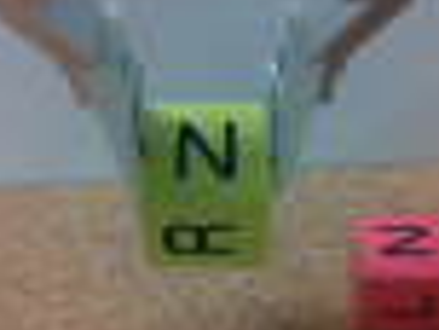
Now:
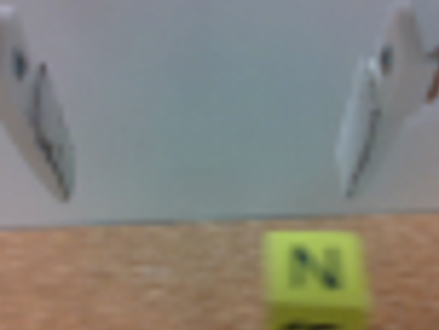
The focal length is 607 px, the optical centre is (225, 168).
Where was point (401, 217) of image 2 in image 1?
out of view
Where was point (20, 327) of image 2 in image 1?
[106, 269]
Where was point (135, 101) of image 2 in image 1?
[211, 45]
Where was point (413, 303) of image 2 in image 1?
out of view
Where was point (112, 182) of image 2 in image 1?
hidden
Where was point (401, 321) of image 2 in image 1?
out of view
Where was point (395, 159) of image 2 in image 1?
out of view
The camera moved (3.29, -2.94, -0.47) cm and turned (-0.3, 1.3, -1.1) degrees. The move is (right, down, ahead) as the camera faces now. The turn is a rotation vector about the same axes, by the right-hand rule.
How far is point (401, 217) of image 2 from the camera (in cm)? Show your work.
Match in image 1: out of view, so can't triangulate
Estimated depth ~ 33.0 cm
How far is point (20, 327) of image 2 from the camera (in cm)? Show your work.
Match in image 1: (106, 269)
Lens distortion: small
With the camera's turn undone = (106, 269) rotated by (0.3, -1.3, 1.1) degrees = (90, 264)
Disparity in x = 90 - 20 = 70 px
Pixels from centre = 90 - 225 = -135 px
Depth = (focal length * move right - pixels from centre * move ahead) / disparity = (607 * 3.29 - (-135) * (-0.47)) / 70 = (1997.03 - 63.45) / 70 = 1933.58 / 70 = 27.6 cm
